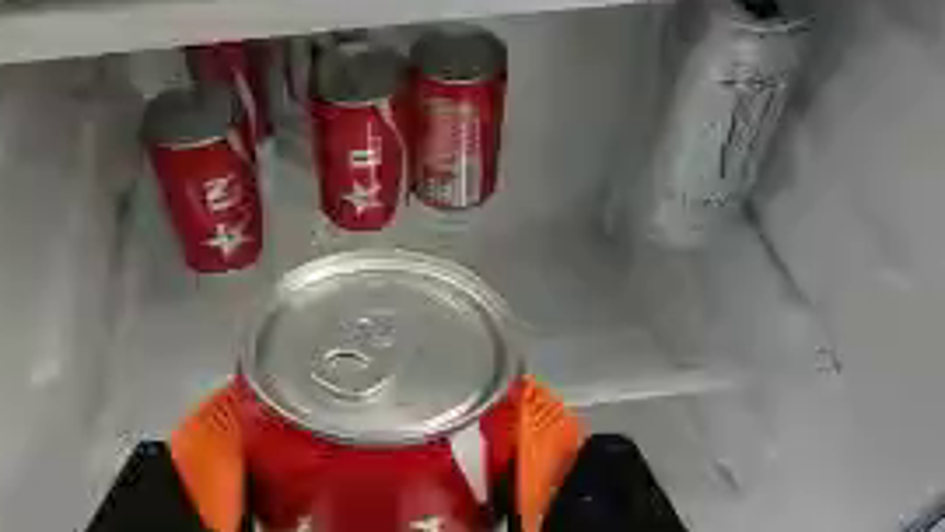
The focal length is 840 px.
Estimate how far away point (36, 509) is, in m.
0.344
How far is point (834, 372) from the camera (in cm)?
42.5
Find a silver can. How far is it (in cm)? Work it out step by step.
Pixel: (729, 103)
Endpoints: (670, 104), (776, 139)
Size in pixels = sqrt((776 - 670)^2 + (139 - 104)^2) = 112 px
Actual size ≈ 5.9 cm
Depth = focal length * actual size / size in pixels = 840 * 5.9 / 112 = 44.2 cm
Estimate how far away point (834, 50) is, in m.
0.388
